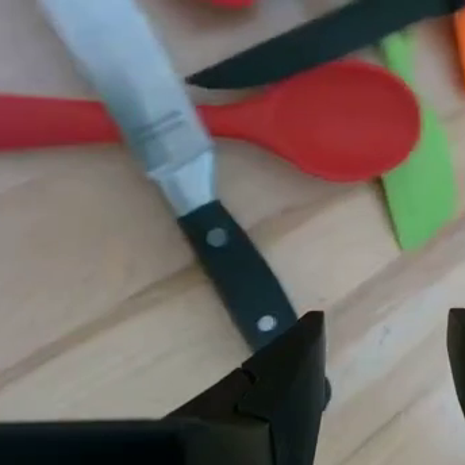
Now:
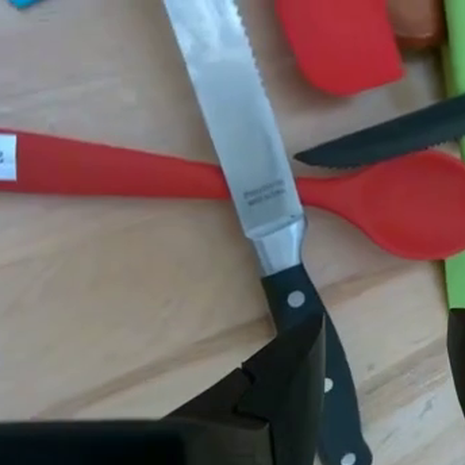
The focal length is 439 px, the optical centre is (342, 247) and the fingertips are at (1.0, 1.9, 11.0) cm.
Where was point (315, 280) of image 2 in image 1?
[241, 216]
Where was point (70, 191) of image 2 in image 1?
out of view
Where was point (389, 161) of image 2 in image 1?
[301, 76]
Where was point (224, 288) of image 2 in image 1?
[142, 238]
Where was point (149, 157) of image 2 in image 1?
[21, 101]
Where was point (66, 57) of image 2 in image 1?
out of view
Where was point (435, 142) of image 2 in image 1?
[351, 49]
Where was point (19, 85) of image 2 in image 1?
out of view
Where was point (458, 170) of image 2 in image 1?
[383, 80]
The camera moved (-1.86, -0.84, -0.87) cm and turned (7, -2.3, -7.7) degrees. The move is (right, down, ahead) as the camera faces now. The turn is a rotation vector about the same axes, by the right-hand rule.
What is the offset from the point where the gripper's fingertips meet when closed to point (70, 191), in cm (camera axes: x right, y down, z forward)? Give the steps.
In image 1: out of view, so can't triangulate
Estimated depth ≈ 12.6 cm
Right of the camera = (x − centre x) × depth / focal length = (70 − 342) × 12.6 / 439 = -7.8 cm
Down from the camera = (y − centre y) × depth / focal length = (191 − 247) × 12.6 / 439 = -1.6 cm
From the fingertips = (right, down, depth) − fingertips = (-7.8, -1.6, 12.6) − (1.0, 1.9, 11.0) = (-8.8, -3.5, 1.6) cm
Between the fingers? no
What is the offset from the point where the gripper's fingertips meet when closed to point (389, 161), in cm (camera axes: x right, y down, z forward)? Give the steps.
In image 1: (301, 76)
Lens distortion: small
Without the rotation = (301, 76) rotated by (-7, 2.3, 7.7) degrees = (339, 133)
Parallax in x = 339 − 389 = -50 px
Pixels from centre = 339 − 342 = -3 px
Depth = (focal length × move right − pixels from centre × move ahead) / parallax = (439 × (-1.86) − (-3) × (-0.87)) / (-50) = (-816.54 − 2.61) / (-50) = -819.15 / (-50) = 16.4 cm
Right of the camera = (x − centre x) × depth / focal length = (389 − 342) × 16.4 / 439 = 1.8 cm
Down from the camera = (y − centre y) × depth / focal length = (161 − 247) × 16.4 / 439 = -3.2 cm
From the fingertips = (right, down, depth) − fingertips = (1.8, -3.2, 16.4) − (1.0, 1.9, 11.0) = (0.8, -5.1, 5.4) cm
Between the fingers? no
